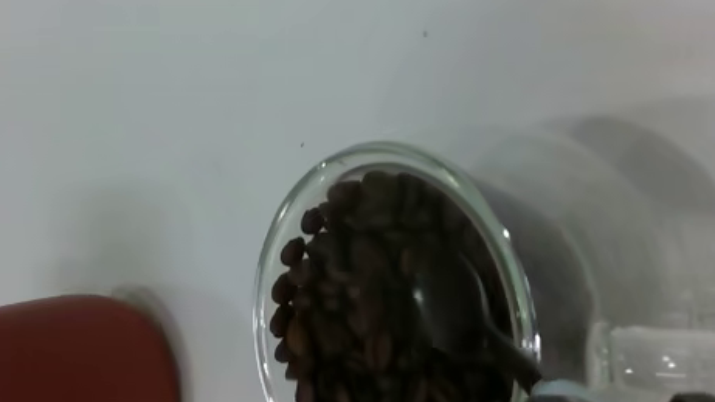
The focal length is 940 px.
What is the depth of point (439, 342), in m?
0.211
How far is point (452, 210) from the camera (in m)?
0.210
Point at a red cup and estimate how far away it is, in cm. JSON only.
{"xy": [50, 396], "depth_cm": 36.6}
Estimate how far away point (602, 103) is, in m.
0.259
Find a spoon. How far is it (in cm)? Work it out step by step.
Location: (447, 284)
Edges: (438, 349), (491, 315)
Apparent size = √((491 - 438)² + (349 - 315)²) = 63 px
True size ≈ 1.4 cm
Depth = focal length · true size / apparent size = 940 · 1.4 / 63 = 20.9 cm
